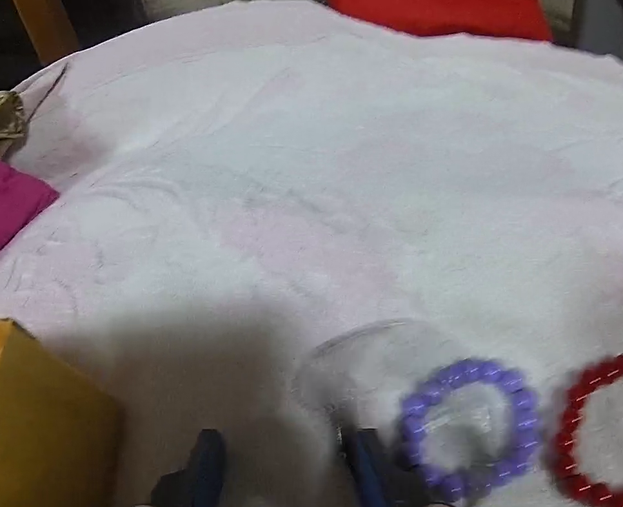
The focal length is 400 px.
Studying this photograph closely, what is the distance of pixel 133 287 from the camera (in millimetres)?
183

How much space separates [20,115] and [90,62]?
0.11 m

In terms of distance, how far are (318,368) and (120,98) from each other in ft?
1.25

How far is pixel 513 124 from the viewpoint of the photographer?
24.7 centimetres

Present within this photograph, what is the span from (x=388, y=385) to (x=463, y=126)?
19.5 cm

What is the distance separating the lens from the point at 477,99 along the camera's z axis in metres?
0.28

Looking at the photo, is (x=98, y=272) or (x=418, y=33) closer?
(x=98, y=272)

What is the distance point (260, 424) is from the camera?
0.12 m

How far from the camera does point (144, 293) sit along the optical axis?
0.18 m

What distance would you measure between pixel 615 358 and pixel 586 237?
0.06 m

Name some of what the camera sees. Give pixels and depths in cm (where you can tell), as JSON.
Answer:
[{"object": "red bead bracelet", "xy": [616, 433]}, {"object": "white bedspread", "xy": [351, 186], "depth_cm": 21.1}, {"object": "purple bead bracelet", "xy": [469, 426]}, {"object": "thin metal bangle", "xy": [351, 340]}]

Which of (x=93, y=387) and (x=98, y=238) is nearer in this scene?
(x=93, y=387)

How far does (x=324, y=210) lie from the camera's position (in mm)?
197

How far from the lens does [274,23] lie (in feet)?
1.28

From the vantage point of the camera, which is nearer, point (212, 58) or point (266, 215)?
point (266, 215)

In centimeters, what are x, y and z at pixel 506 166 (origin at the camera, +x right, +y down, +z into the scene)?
(11.2, -5.5, 20.8)

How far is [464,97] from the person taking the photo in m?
0.28

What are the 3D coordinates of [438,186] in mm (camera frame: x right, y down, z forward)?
(67, -37, 201)
